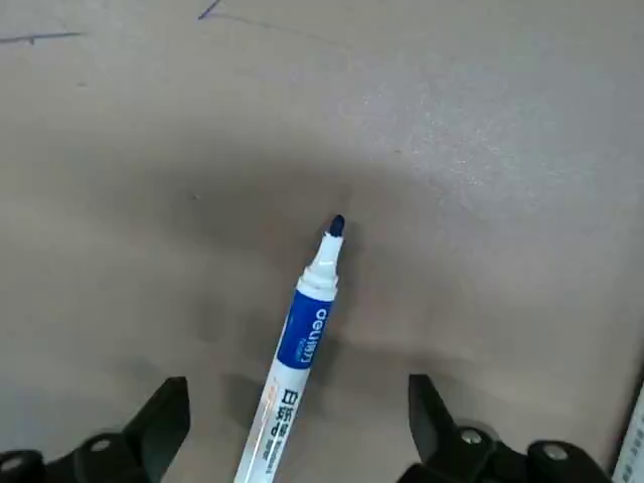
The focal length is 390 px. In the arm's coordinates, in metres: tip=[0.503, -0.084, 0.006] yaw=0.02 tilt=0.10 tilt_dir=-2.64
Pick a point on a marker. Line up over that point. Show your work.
Marker: pixel (292, 366)
Spot straight below the gripper: (301, 379)
Gap right in the image ≈ -0.002 m
Gap up in the image ≈ 0.010 m
Image right, in the arm's axes = (cos(yaw), sin(yaw)) = (cos(0.02), sin(0.02)) = (1.000, 0.020)
Image up, in the arm's axes = (-sin(yaw), cos(yaw)) = (-0.020, 1.000)
Move = gap right × image right + gap up × image up = -0.002 × (1.000, 0.020) + 0.010 × (-0.020, 1.000) = (-0.002, 0.010) m
Target = tip + move = (0.503, -0.084) + (-0.002, 0.010) = (0.501, -0.074) m
Length of the move = √((-0.002)² + 0.010²) = 0.010 m
Lined up before moving (within 0.02 m)? 0.010 < 0.02, so yes
